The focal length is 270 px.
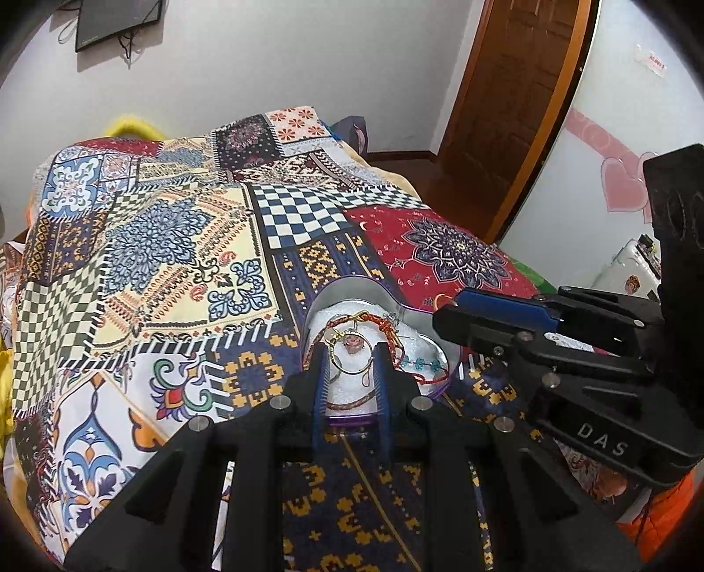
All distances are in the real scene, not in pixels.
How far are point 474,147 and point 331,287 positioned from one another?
191.6 cm

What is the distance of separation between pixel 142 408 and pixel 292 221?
8.47 inches

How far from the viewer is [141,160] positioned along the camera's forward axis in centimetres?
33.7

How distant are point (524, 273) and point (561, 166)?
2.959ft

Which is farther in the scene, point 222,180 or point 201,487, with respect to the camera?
point 222,180

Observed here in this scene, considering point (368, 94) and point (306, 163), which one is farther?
point (368, 94)

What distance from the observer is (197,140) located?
52.2 cm

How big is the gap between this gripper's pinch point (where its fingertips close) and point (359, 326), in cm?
4.4

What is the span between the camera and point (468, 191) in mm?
1773

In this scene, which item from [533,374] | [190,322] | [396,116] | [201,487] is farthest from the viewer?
[396,116]

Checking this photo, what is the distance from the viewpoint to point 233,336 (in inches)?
7.12

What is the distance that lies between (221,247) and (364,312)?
0.14 m

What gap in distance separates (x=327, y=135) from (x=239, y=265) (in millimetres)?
500

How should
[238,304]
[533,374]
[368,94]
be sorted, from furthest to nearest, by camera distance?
1. [368,94]
2. [238,304]
3. [533,374]

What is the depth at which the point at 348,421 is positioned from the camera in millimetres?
129

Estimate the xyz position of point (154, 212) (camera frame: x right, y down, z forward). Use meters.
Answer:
(-0.220, -0.078, 0.233)

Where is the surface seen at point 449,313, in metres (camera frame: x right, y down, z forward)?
(0.046, 0.015, 0.125)

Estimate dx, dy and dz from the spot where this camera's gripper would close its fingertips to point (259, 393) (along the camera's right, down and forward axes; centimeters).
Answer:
(-6.0, 3.6, 2.6)

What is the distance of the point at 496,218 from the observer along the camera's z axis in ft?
3.56

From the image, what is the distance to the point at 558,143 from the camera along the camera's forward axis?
72.1 cm

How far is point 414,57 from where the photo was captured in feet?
4.05

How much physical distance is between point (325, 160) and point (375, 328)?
459 mm

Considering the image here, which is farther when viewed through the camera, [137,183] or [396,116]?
[396,116]

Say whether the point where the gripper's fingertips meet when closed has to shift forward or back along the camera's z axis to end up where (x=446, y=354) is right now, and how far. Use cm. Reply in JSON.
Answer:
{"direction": "forward", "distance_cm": 3.1}

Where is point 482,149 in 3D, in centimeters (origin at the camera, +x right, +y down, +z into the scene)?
(88.5, -91.9, 154.4)

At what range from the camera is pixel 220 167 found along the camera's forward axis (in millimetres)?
478

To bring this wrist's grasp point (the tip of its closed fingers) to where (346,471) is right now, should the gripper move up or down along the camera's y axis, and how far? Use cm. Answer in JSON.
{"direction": "down", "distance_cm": 7.3}
